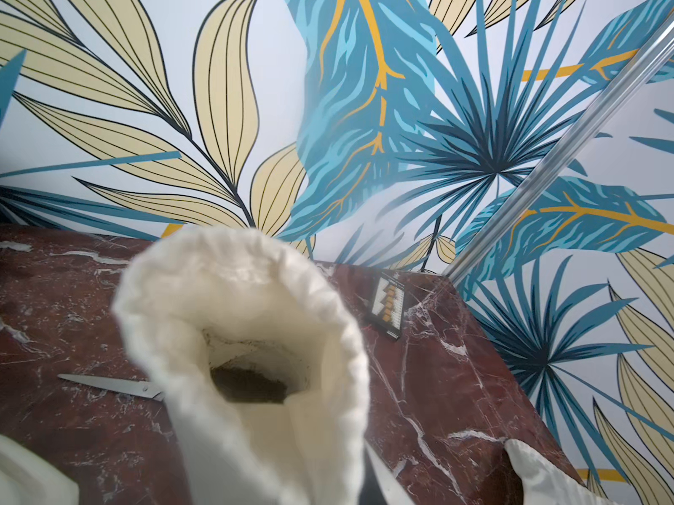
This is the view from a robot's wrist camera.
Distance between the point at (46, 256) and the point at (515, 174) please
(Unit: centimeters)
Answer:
83.5 centimeters.
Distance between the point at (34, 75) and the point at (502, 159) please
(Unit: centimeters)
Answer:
72.1 centimeters.
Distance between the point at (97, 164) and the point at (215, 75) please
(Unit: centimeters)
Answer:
18.7 centimeters.
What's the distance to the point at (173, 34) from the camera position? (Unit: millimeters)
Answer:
299 millimeters.
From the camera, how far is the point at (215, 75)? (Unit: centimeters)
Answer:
33.5 centimeters.
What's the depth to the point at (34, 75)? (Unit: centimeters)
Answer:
28.4 centimeters.
